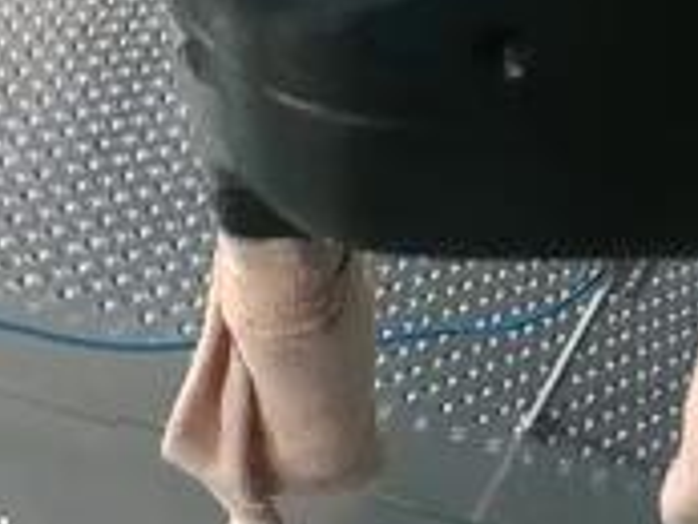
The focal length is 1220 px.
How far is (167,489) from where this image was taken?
0.559 metres

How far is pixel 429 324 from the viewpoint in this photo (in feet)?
2.229

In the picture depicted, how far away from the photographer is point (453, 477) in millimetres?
603

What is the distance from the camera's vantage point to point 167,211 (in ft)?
2.280

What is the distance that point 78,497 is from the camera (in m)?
0.544

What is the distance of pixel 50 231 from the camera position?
2.167 feet

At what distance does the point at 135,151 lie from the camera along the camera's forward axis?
2.375ft
